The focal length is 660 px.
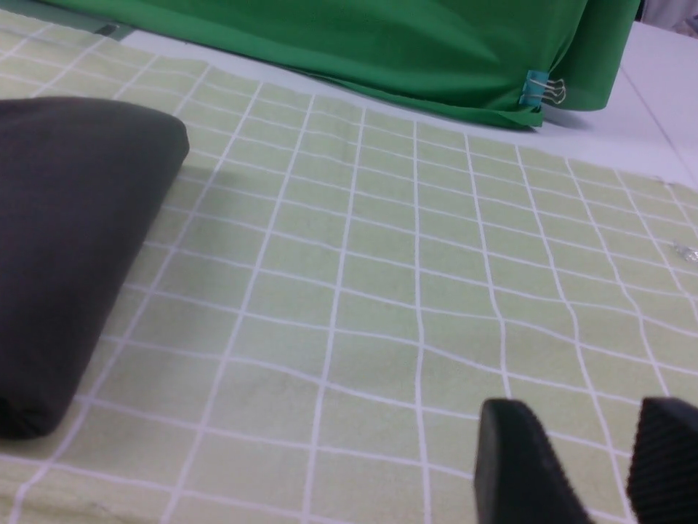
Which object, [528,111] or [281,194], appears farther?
[528,111]

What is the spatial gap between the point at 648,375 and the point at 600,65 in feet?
1.284

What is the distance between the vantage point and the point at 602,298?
0.444 metres

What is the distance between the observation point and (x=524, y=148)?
628 millimetres

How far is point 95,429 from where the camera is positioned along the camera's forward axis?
269mm

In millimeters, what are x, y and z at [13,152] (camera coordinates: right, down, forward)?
(-176, -57, 349)

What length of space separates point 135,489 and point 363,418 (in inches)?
4.15

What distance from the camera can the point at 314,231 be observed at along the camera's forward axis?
430 mm

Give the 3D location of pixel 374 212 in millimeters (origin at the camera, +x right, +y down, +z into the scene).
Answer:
(18, -35, 466)

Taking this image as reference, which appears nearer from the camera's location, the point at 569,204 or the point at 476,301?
the point at 476,301

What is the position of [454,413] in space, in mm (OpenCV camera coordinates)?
(52, 74, 323)

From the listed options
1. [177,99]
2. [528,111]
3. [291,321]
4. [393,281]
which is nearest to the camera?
[291,321]

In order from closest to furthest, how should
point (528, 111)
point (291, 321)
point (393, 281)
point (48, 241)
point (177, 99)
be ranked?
1. point (48, 241)
2. point (291, 321)
3. point (393, 281)
4. point (177, 99)
5. point (528, 111)

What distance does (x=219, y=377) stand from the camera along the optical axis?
12.10 inches

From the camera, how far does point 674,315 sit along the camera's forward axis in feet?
1.459

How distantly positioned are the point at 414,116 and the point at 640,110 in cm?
34.9

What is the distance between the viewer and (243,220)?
0.421m

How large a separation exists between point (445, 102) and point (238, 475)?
48.3 centimetres

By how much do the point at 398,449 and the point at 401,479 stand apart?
0.016 metres

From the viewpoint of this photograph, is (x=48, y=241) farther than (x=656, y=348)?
No

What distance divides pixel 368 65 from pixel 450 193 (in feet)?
0.685

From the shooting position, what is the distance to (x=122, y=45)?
0.600 m

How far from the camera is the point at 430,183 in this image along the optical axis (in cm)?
52.3
